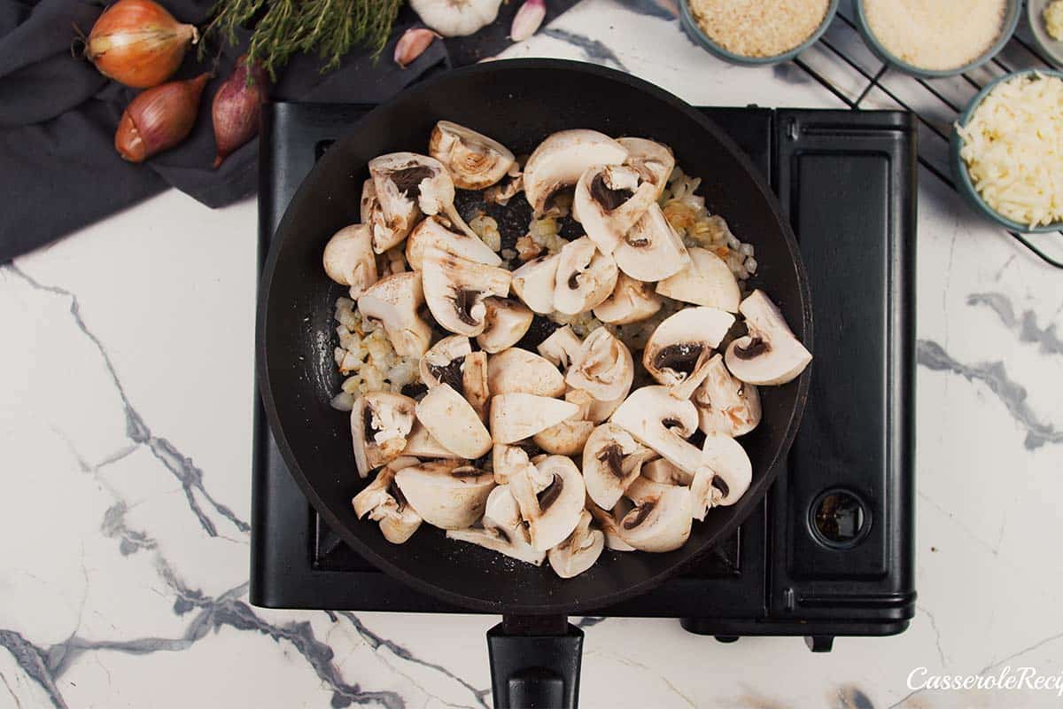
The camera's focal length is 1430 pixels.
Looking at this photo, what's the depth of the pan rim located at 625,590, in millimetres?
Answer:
Approx. 668 mm.
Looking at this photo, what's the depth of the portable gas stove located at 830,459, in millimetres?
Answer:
Approx. 741 mm.
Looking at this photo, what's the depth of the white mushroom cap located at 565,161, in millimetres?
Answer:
Approx. 718 mm.
